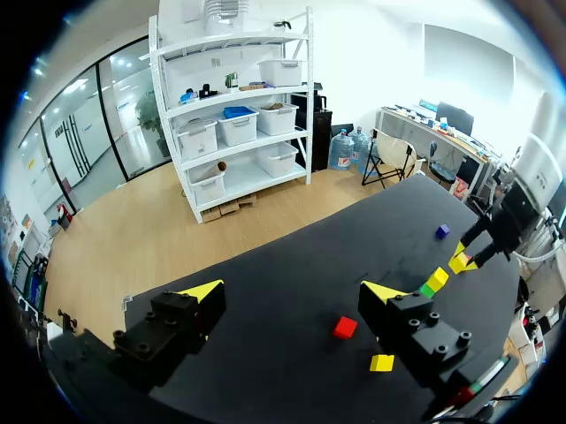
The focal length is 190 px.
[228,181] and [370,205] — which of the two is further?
[228,181]

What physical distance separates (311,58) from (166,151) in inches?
95.16

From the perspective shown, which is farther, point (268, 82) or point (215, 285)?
point (268, 82)

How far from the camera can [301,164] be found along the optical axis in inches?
74.45

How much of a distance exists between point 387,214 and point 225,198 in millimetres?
1304

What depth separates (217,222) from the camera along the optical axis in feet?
4.888

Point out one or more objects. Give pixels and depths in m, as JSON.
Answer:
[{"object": "purple cube", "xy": [442, 231], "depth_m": 0.406}]

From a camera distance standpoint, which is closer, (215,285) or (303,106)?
(215,285)

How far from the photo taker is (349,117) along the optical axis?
2122 millimetres

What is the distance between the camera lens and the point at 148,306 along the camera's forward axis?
0.931 feet

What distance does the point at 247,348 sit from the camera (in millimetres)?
256

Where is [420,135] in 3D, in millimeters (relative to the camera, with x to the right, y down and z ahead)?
(2077, -1293, 2252)

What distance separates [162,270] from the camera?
1116 mm

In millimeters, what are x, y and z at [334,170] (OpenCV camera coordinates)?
(503, -531, 2069)

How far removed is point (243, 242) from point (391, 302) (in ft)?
4.415

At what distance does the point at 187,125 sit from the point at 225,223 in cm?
85.8

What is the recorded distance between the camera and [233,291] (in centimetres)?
33.7

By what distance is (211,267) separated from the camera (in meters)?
0.375
